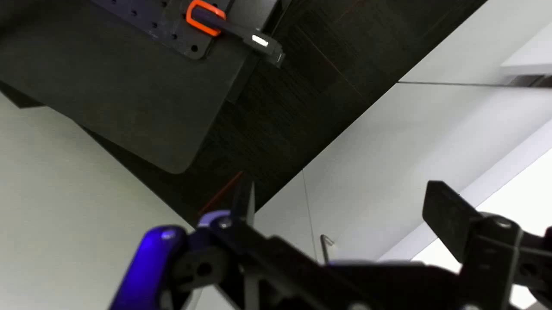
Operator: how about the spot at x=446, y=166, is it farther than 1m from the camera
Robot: no
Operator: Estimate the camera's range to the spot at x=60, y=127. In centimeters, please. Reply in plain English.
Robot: The distance from the camera to the spot at x=60, y=127 is 110.4cm.
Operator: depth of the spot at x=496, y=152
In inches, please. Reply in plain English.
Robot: The camera is separated from the spot at x=496, y=152 by 15.9in.
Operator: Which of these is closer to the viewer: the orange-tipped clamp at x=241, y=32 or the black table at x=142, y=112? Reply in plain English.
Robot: Measured from the camera, the closer of the orange-tipped clamp at x=241, y=32 and the black table at x=142, y=112 is the orange-tipped clamp.
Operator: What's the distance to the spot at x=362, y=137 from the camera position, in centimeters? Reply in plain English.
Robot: The spot at x=362, y=137 lies at roughly 87.1cm from the camera.
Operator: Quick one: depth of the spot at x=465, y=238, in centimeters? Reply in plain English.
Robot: The spot at x=465, y=238 has a depth from the camera of 12.4cm.
